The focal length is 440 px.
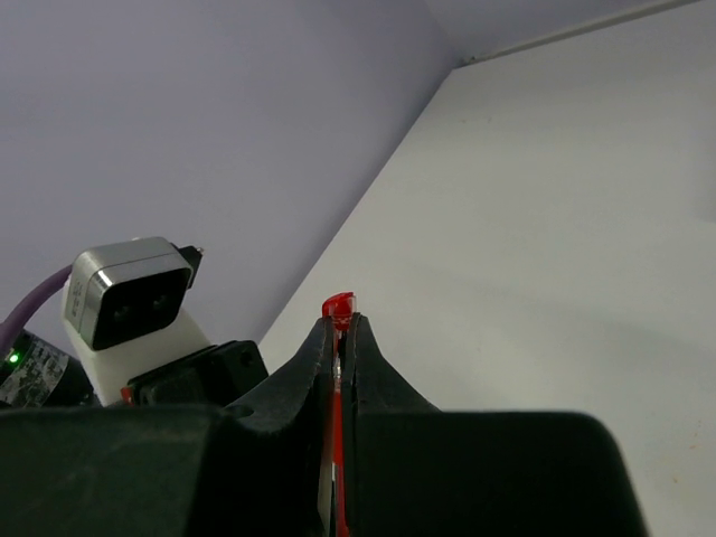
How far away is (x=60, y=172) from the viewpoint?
1.783 feet

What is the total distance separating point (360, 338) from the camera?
0.396 feet

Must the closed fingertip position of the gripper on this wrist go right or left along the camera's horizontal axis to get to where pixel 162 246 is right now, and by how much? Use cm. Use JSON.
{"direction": "left", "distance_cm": 8.6}

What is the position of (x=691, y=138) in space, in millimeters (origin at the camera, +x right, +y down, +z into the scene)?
(272, -109, 358)

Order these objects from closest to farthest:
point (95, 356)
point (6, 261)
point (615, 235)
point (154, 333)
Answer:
point (95, 356), point (154, 333), point (615, 235), point (6, 261)

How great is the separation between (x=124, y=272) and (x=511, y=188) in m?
0.407

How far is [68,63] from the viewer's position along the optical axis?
1.718ft

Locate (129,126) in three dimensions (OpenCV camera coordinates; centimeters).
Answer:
(-29.9, -18.8, 56.8)

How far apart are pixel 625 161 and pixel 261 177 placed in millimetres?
476

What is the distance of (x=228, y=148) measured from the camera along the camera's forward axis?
0.634 m

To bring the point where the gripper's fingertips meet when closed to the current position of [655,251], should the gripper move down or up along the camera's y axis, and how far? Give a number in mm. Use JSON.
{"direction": "up", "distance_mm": 35}

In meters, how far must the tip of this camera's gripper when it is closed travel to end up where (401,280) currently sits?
0.379

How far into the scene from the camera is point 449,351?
41.2 cm

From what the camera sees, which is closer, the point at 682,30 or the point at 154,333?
the point at 154,333

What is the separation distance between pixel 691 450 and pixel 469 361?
17.1cm

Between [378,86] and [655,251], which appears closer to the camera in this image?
[655,251]

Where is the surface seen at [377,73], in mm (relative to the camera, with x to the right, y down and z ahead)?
(28, -324, 719)

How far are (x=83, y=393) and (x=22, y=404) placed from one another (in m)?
0.026

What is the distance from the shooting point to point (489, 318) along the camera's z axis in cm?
40.1

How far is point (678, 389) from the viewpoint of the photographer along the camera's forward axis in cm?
26.8

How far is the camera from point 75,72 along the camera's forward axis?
1.734 feet

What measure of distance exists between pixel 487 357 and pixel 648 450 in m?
0.138

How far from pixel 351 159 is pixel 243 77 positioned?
207 millimetres

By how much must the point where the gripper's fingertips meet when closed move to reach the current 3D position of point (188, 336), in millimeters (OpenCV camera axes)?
(-83, 14, 76)

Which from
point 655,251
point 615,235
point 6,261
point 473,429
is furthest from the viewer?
point 6,261

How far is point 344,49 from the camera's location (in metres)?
0.684

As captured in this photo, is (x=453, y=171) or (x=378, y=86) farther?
(x=378, y=86)
